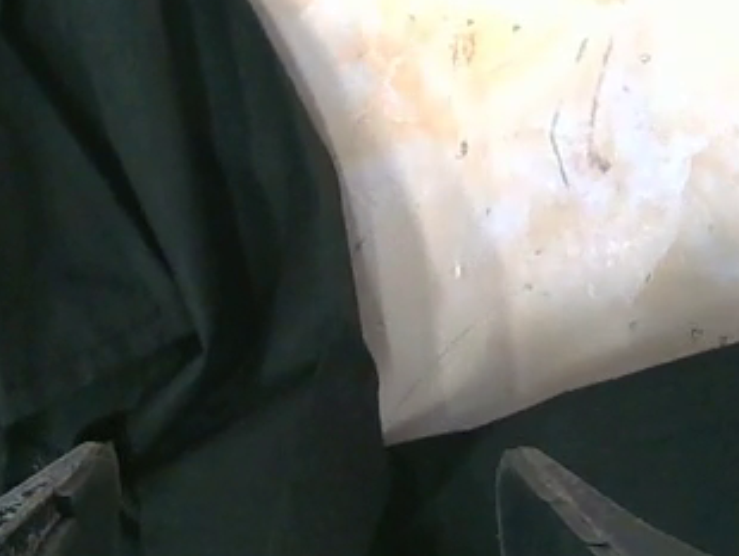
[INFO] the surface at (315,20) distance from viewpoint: 9.0 inches
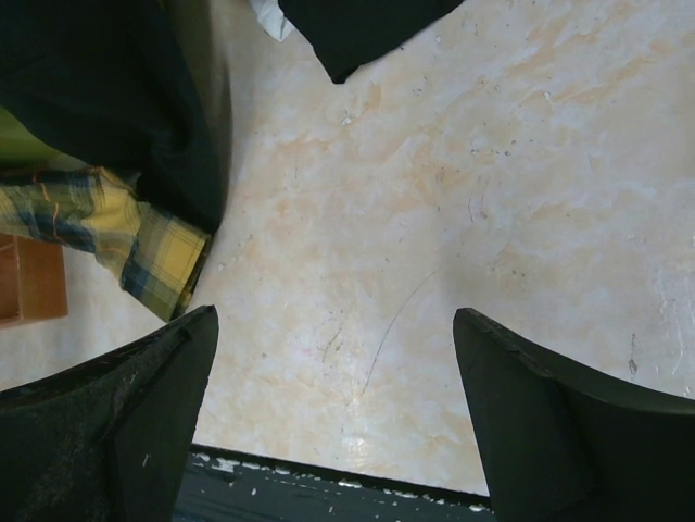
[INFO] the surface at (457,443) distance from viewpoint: 11.0 inches
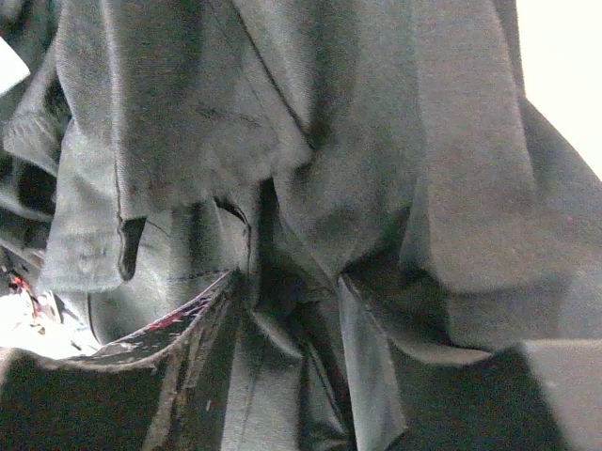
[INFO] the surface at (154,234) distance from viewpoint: 6.1 inches
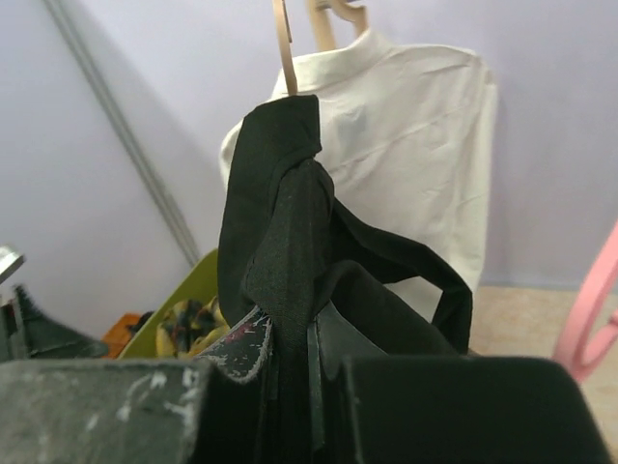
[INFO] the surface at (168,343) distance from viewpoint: 26.1 inches
